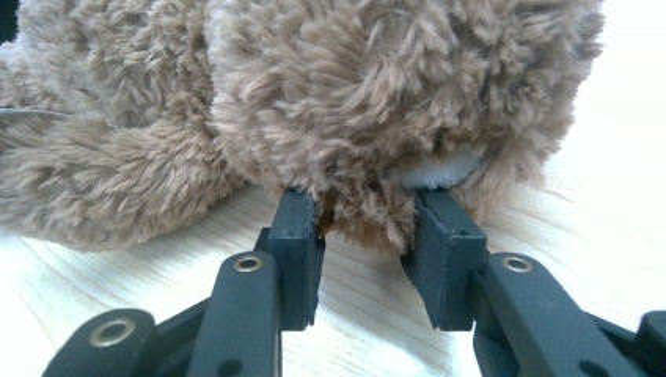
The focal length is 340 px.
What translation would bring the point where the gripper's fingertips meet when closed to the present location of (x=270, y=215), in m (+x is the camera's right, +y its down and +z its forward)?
(-0.037, 0.004, 0.047)

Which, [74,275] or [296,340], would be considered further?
[74,275]

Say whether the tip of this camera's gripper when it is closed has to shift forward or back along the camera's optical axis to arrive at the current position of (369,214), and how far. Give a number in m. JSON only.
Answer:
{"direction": "back", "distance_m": 0.028}

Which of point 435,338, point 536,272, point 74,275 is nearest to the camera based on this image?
point 536,272

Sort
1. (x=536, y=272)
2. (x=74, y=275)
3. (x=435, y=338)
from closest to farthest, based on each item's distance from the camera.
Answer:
(x=536, y=272)
(x=435, y=338)
(x=74, y=275)

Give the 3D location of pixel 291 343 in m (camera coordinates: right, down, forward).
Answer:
(-0.014, 0.054, 0.120)

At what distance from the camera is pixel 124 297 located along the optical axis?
149 mm

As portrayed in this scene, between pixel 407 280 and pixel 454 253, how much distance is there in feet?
0.19

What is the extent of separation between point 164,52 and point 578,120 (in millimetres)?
176

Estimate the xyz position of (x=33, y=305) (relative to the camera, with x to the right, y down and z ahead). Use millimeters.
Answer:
(-139, 54, 158)

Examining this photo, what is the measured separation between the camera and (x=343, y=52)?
74 mm

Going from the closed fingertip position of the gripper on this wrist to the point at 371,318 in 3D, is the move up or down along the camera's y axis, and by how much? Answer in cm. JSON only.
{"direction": "down", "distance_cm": 3.7}

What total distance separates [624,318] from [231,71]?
0.13m

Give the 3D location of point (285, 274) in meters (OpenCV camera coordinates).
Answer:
(-0.010, 0.018, 0.074)

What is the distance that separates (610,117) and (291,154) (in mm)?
151

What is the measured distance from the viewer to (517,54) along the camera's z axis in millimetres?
72

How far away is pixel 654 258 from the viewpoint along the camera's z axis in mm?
110

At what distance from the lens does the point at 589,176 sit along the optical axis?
0.13 m

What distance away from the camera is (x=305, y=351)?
0.12 metres

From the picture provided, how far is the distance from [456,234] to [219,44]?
0.234 feet

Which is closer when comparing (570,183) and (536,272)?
(536,272)

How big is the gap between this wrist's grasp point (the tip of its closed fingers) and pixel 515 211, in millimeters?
66

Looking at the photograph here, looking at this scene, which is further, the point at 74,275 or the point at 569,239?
the point at 74,275

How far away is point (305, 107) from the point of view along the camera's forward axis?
7.9 centimetres

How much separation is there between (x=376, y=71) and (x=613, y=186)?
0.378ft

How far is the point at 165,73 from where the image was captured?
124 millimetres

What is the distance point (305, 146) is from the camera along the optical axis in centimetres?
8.2
